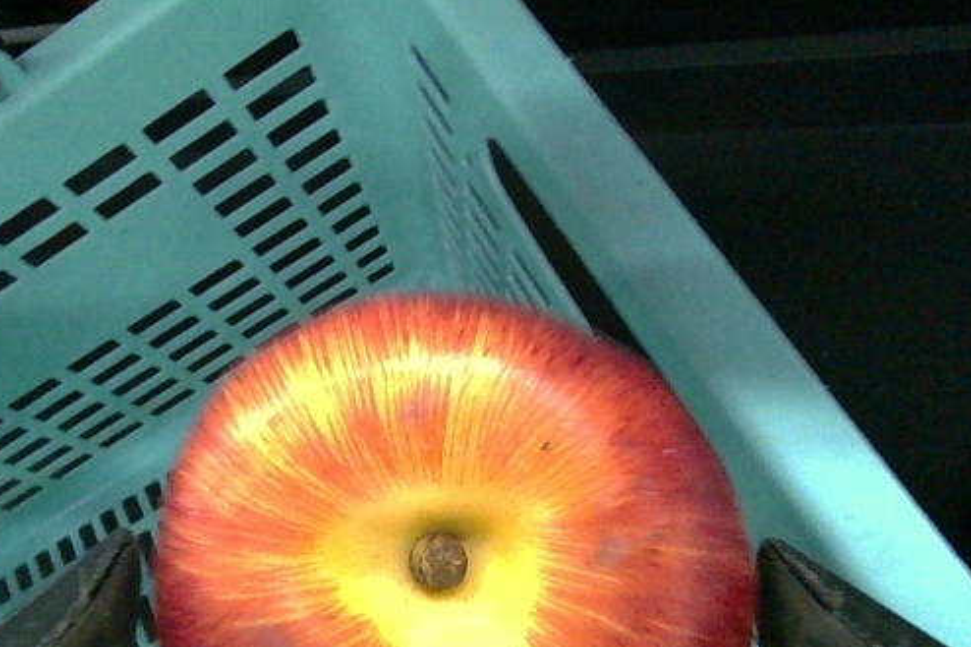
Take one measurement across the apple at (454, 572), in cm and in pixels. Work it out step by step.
True size ≈ 6.7 cm
Opposite edges: (156, 572), (753, 572)
Size in pixels = 753 − 156 = 597 px
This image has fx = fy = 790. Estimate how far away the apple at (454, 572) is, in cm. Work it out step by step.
Distance = focal length × true size / size in pixels = 790 × 6.7 / 597 = 8.9 cm
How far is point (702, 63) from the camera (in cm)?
59.2
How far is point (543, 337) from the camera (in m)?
0.087
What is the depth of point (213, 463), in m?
0.087
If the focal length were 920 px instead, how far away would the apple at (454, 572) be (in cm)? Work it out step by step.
Distance = focal length × true size / size in pixels = 920 × 6.7 / 597 = 10.3 cm
